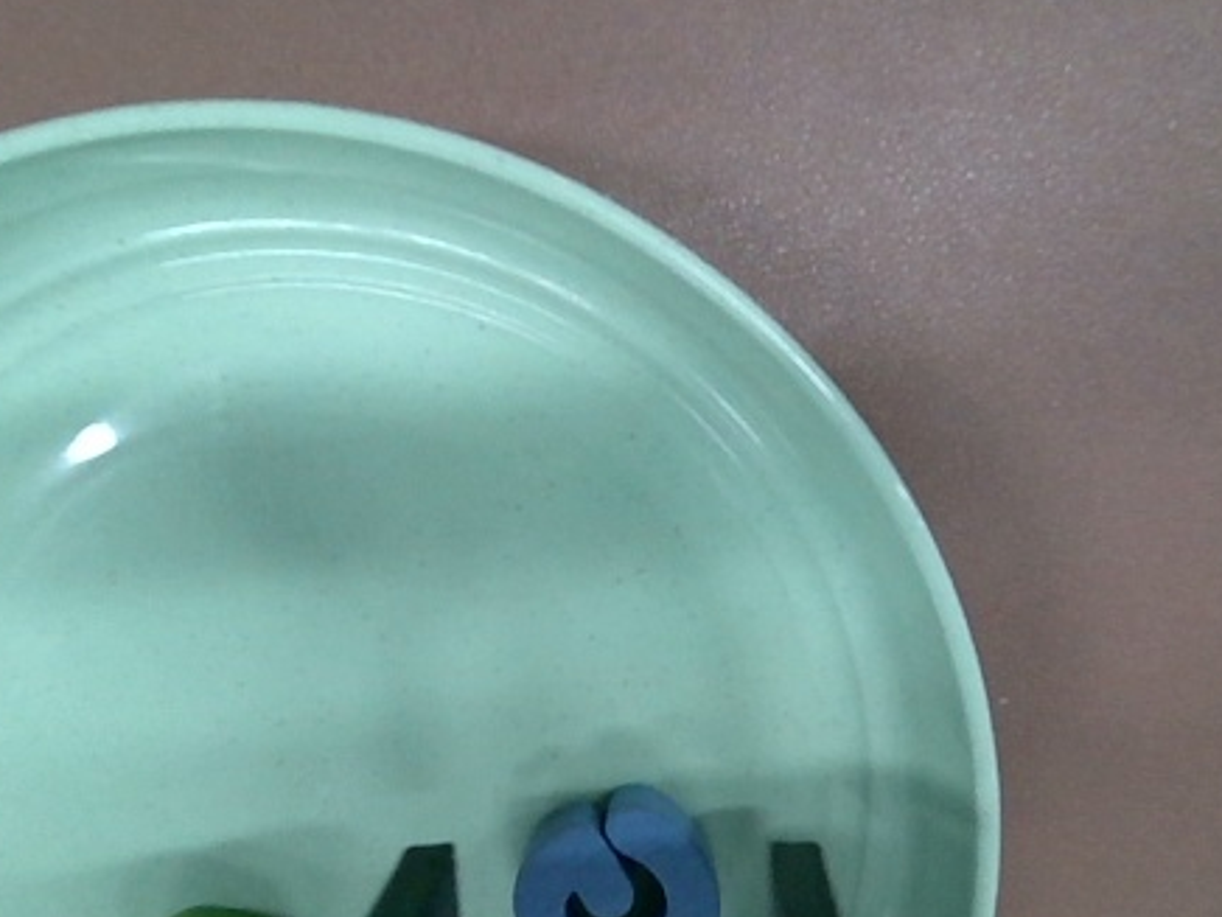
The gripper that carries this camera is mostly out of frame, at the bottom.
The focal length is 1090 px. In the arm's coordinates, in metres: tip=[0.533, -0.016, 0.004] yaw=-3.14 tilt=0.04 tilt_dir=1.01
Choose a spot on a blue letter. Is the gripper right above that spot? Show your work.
Blue letter: at (612, 893)
Spot straight below the gripper: (610, 898)
Offset right in the picture ~ 0.000 m
Offset up in the picture ~ 0.002 m
Picture right, in the arm's axes = (cos(yaw), sin(yaw)) = (cos(-3.14), sin(-3.14)) = (-1.000, -0.002)
Picture up, in the arm's axes = (-sin(yaw), cos(yaw)) = (0.002, -1.000)
Move = offset right * picture right + offset up * picture up = 0.000 * (-1.000, -0.002) + 0.002 * (0.002, -1.000) = (0.000, -0.002) m
New position = tip + move = (0.533, -0.016) + (0.000, -0.002) = (0.533, -0.018) m
Distance to move = sqrt(0.000**2 + (-0.002)**2) = 0.002 m
Lined up (within 0.02 m)? 0.002 < 0.02, so yes
